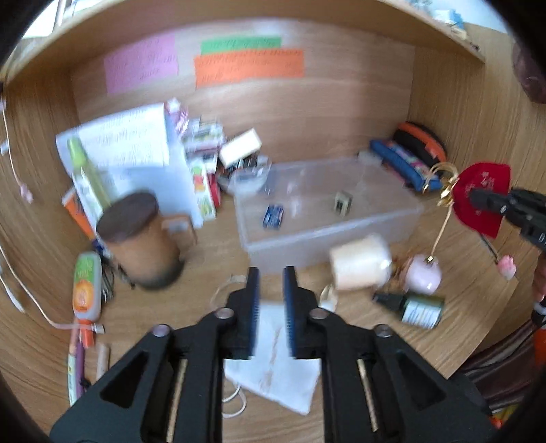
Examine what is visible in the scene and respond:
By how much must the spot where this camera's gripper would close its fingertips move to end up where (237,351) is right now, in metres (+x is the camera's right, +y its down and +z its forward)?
(-0.013, 0.013, -0.065)

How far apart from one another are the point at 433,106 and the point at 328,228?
454mm

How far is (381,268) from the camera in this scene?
210 mm

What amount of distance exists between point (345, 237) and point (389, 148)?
328 mm

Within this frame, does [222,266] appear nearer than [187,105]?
Yes

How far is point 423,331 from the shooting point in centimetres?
18.9

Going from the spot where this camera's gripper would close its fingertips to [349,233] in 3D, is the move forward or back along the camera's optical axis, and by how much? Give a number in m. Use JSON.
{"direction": "forward", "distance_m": 0.111}

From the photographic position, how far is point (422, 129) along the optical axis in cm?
36.8

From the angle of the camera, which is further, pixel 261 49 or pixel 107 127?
pixel 261 49

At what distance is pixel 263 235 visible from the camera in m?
0.327

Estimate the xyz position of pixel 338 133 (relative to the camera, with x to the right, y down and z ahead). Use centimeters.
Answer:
(15.3, -20.7, 45.0)

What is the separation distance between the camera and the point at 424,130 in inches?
14.33

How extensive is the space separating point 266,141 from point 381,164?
290mm

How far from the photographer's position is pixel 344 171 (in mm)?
372

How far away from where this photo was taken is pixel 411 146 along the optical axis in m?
0.399

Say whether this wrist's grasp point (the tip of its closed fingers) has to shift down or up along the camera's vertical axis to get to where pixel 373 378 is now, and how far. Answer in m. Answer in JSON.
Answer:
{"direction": "down", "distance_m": 0.025}

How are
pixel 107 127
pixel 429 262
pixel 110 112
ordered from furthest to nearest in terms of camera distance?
pixel 110 112 → pixel 429 262 → pixel 107 127

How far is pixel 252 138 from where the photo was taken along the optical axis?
1.120 feet

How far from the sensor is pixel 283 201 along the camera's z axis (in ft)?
1.268

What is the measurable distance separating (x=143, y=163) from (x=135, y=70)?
22.1 cm

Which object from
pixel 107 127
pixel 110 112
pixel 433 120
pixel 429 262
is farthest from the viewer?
pixel 433 120

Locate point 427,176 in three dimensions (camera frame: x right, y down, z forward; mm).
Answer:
(334, -96, 357)

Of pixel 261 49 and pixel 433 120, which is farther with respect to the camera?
pixel 433 120

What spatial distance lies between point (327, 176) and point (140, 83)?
1.300 feet

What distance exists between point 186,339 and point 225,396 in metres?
0.165

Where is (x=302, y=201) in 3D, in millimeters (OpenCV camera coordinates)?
(55, -36, 386)

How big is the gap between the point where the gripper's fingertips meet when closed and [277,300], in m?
0.133
